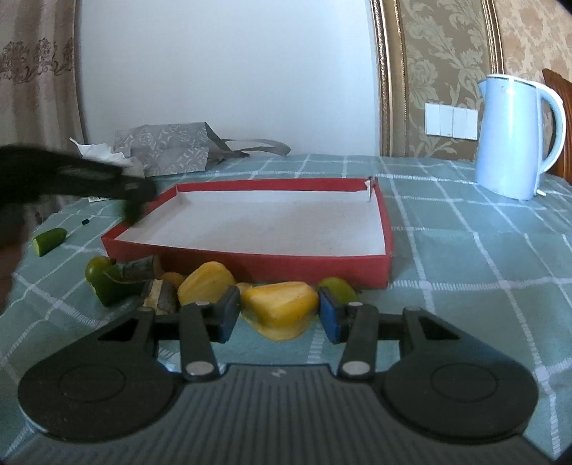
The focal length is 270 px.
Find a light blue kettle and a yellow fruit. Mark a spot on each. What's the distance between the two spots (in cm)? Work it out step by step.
Light blue kettle: at (503, 175), depth ≈ 36.4 cm
Yellow fruit: at (281, 310), depth ≈ 12.1 cm
Difference across the image ≈ 44.8 cm
Depth difference = 36.4 − 12.1 = 24.3 cm
Total distance = √(difference across the image² + depth difference²) = √(44.8² + 24.3²) = 51.0 cm
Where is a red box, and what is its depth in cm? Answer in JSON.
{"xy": [308, 231], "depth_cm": 31.4}
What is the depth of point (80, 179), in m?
0.123
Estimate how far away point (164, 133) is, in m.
0.586
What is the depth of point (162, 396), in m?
0.044
